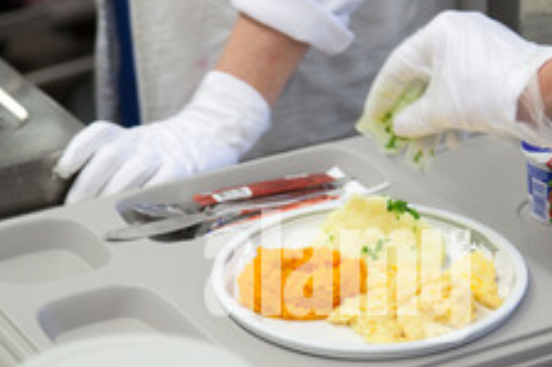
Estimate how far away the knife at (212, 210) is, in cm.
223.3
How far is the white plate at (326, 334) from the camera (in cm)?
212.5
